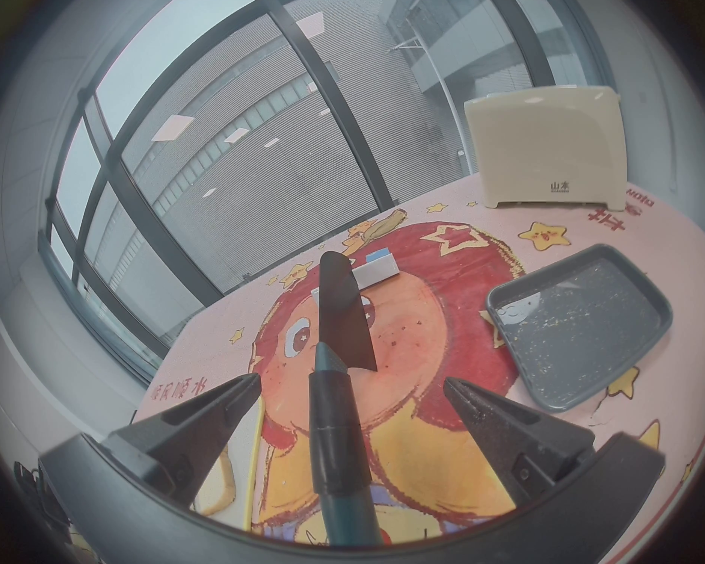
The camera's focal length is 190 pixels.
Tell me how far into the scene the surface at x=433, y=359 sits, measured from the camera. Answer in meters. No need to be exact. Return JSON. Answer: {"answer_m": 0.14}
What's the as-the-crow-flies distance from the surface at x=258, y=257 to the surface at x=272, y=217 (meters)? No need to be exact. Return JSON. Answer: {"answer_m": 0.32}
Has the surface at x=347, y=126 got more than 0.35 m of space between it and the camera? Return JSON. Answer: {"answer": true}
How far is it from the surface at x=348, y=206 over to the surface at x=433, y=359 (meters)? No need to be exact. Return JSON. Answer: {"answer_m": 1.09}
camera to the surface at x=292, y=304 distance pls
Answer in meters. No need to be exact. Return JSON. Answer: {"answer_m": 0.31}
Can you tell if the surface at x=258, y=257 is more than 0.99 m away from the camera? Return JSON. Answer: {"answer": true}
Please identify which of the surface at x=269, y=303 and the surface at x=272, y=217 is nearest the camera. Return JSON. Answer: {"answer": "surface at x=269, y=303"}
